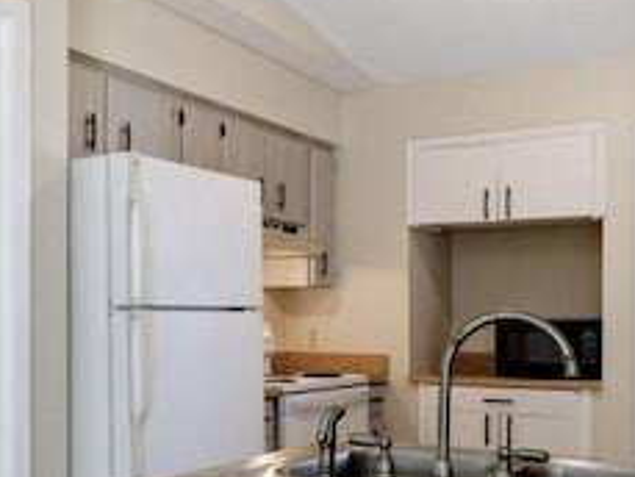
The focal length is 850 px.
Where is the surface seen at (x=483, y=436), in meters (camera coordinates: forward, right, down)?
(3.97, 0.80, 0.95)

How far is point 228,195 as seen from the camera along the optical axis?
3074 millimetres

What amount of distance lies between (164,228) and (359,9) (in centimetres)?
153

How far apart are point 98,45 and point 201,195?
25.6 inches

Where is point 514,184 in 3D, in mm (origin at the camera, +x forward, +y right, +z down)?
(4076, 947, -249)

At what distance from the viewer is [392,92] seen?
4474mm

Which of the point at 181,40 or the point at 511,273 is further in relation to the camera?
the point at 511,273

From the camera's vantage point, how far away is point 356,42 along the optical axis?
405cm

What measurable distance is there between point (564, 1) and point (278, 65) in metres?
1.30

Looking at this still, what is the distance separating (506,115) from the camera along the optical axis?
13.6ft

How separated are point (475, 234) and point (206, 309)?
2.16 meters

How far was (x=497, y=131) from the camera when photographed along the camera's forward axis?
4.16 metres

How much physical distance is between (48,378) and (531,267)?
2.72m

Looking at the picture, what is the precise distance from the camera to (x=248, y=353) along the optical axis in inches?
121

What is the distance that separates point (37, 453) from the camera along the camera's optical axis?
8.43 feet

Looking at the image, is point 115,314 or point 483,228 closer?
point 115,314

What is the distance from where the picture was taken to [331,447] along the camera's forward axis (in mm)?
1537

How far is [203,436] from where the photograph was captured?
2.85 metres

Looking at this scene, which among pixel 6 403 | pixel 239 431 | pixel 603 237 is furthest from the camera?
pixel 603 237

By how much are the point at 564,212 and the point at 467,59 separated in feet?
2.82

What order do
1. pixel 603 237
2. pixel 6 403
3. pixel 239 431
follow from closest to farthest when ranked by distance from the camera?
pixel 6 403 < pixel 239 431 < pixel 603 237

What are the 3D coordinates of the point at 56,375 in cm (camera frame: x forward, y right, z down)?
(266, -81, 43)

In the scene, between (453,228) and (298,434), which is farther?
(453,228)
